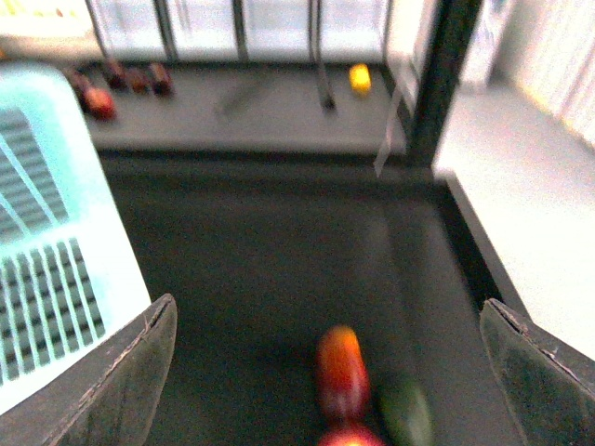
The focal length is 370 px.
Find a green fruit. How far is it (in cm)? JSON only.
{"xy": [412, 427], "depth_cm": 32.0}
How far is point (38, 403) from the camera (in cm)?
6.3
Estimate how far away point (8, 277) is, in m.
0.299
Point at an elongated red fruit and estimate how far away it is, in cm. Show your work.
Location: (341, 373)
Endpoints: (316, 377), (366, 371)
Span in pixels = √((366 - 316)² + (377 - 371)²) = 50 px
Actual span ≈ 4.9 cm
Distance from the camera = focal length × actual span / span in pixels = 370 × 4.9 / 50 = 36.3 cm
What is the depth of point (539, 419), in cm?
7.8
